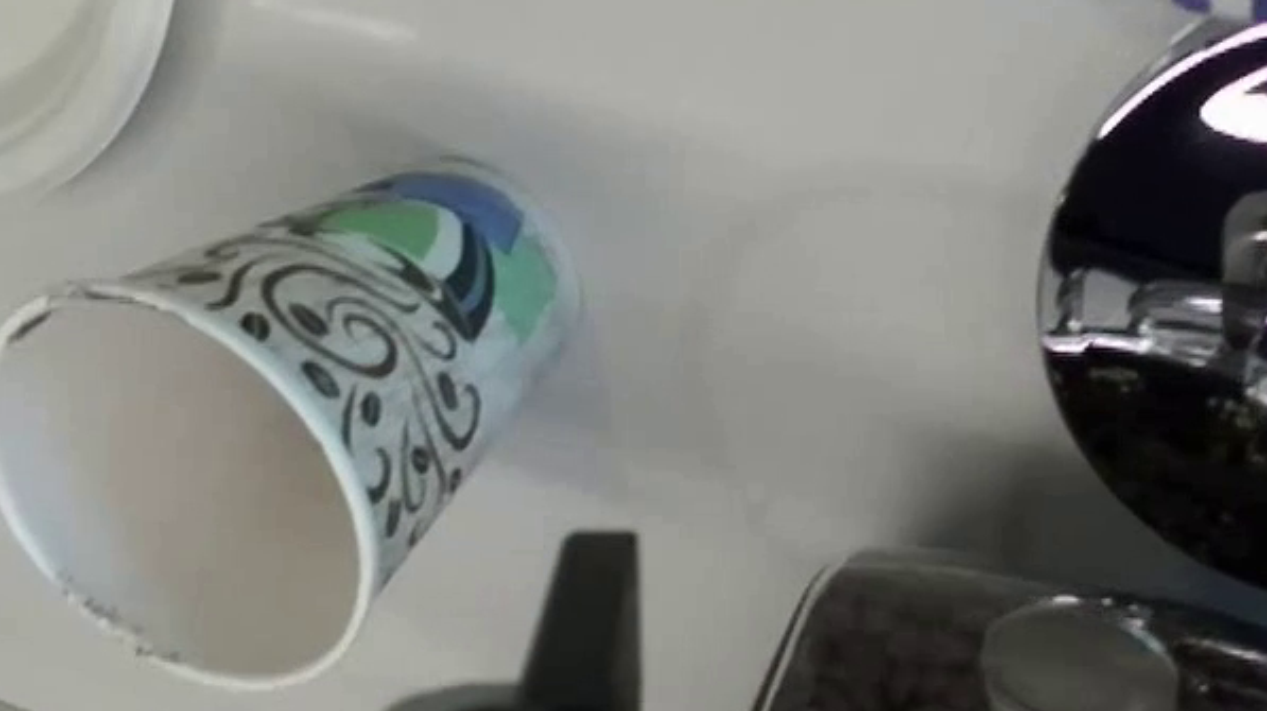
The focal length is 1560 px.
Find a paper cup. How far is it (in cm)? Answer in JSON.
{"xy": [196, 480], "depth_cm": 33.0}
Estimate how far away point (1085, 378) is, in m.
0.321
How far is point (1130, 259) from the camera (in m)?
0.306
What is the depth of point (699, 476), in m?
0.387
